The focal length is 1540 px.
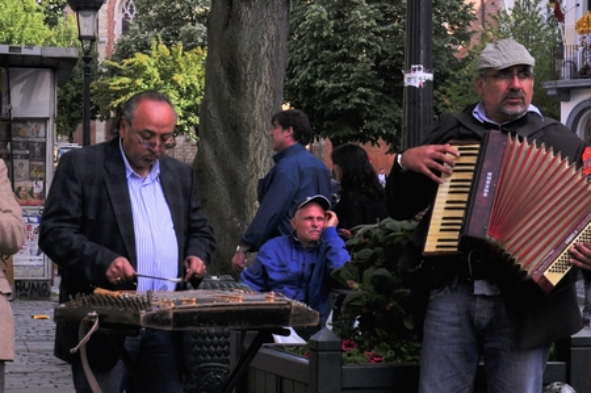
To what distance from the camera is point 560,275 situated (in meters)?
5.58

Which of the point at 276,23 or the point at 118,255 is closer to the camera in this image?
the point at 118,255

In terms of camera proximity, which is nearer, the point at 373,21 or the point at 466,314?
the point at 466,314

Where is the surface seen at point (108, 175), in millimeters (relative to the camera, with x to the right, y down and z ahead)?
(-741, -83, 6095)

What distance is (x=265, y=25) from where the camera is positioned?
1125cm

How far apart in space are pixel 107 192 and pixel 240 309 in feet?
3.17

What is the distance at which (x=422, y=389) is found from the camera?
5.91 m

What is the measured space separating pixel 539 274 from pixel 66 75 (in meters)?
15.6

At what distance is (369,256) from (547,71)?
54.8 metres

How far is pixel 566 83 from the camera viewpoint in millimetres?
49373

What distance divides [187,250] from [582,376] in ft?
5.54

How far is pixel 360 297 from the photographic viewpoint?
626cm

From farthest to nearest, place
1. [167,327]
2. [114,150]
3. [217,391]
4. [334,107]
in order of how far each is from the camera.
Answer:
[334,107] → [217,391] → [114,150] → [167,327]

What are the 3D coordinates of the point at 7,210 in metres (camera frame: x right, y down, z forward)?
(-1.05, 0.05, 5.61)

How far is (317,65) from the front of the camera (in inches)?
2044

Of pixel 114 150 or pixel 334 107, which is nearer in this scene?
pixel 114 150

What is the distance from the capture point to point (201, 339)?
24.0 feet

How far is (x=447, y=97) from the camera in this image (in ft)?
181

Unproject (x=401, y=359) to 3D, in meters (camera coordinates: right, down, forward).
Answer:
(0.43, 0.66, 6.19)

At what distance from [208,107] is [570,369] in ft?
18.9

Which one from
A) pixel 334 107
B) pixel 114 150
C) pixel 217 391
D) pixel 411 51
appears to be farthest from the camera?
pixel 334 107

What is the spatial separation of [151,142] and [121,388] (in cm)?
101

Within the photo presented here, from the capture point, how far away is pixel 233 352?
22.7 feet
